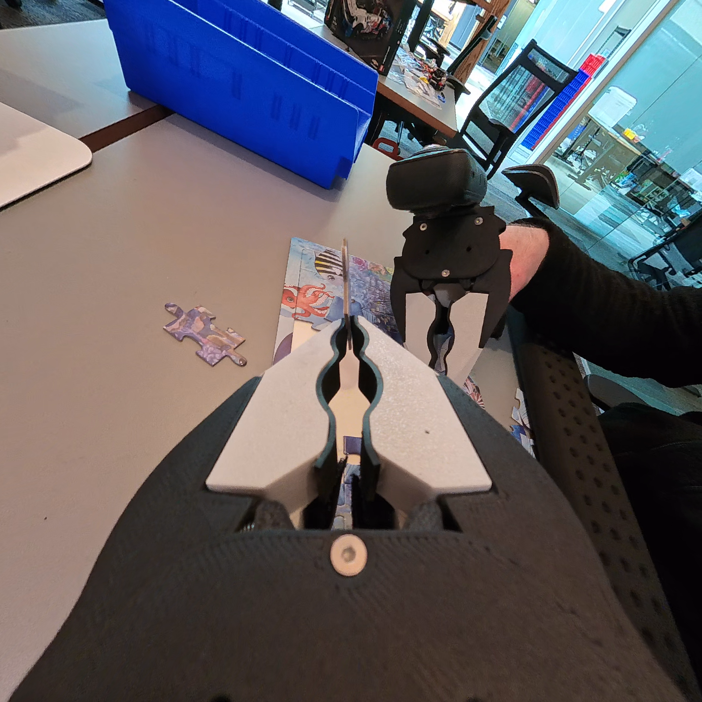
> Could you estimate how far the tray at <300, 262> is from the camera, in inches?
12.2 in
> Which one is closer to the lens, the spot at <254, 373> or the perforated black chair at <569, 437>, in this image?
The spot at <254, 373>
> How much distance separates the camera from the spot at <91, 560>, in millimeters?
141 mm
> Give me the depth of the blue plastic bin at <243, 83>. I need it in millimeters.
326 mm
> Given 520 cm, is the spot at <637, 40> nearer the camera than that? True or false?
True
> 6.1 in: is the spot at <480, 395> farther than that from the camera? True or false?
True
